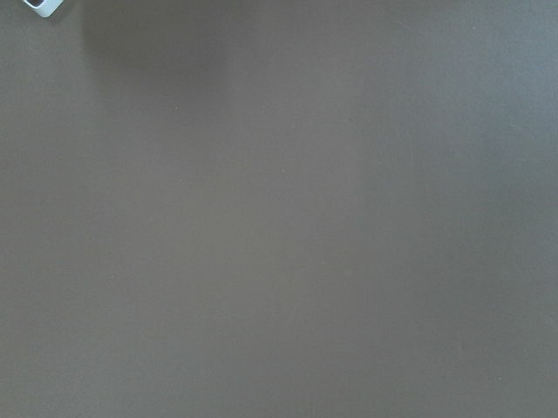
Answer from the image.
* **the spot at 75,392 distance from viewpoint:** 30.8 centimetres
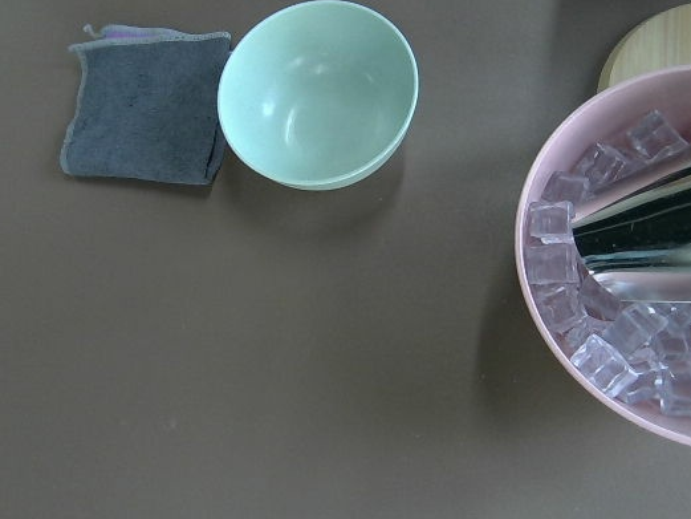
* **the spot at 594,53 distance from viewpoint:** 43.3 centimetres
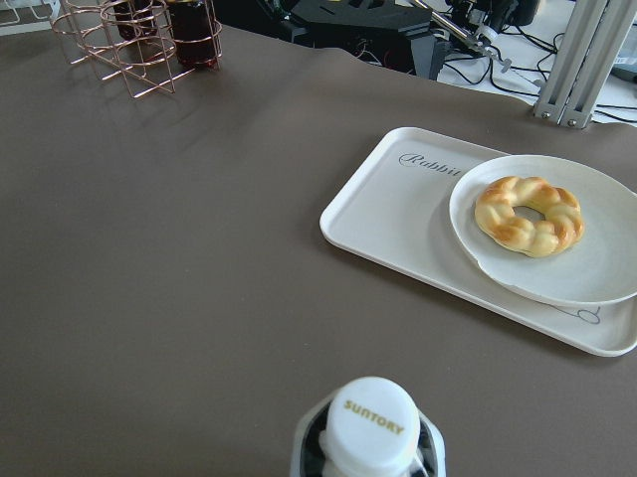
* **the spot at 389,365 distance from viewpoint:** 38.5 centimetres
